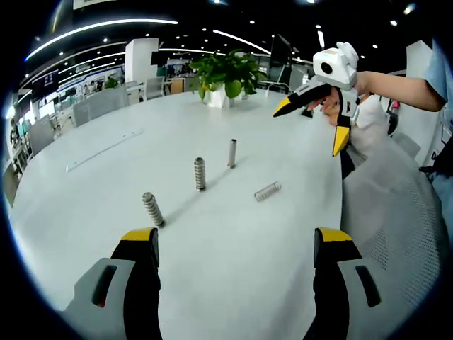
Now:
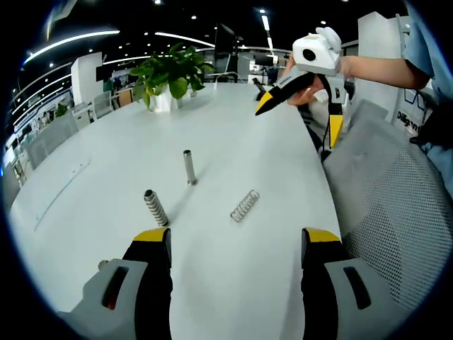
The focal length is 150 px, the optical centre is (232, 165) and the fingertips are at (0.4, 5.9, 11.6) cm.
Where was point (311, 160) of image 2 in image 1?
[333, 172]
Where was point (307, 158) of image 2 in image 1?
[330, 169]
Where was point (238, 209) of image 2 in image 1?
[261, 192]
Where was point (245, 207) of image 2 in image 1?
[268, 193]
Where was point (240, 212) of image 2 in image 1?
[263, 195]
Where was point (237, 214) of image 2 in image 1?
[260, 196]
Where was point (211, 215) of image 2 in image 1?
[240, 192]
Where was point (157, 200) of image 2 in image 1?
[203, 167]
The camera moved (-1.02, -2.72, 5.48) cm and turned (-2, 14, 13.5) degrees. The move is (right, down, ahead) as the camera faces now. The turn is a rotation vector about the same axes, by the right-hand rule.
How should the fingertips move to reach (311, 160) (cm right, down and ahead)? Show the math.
In image 1: (333, 172)
Lens distortion: too large to triangulate
Depth ≈ 29.3 cm
Right of the camera ≈ 17.3 cm
Down from the camera ≈ -1.2 cm
From the fingertips = (right, down, depth) - fingertips = (17.3, -1.2, 29.3) - (0.4, 5.9, 11.6) = (16.9, -7.1, 17.7) cm
Between the fingers? no
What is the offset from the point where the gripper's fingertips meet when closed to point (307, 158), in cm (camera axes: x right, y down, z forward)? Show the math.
In image 1: (330, 169)
Lens distortion: too large to triangulate
Depth ≈ 29.8 cm
Right of the camera ≈ 16.4 cm
Down from the camera ≈ -1.6 cm
From the fingertips = (right, down, depth) - fingertips = (16.4, -1.6, 29.8) - (0.4, 5.9, 11.6) = (16.0, -7.5, 18.2) cm
Between the fingers? no
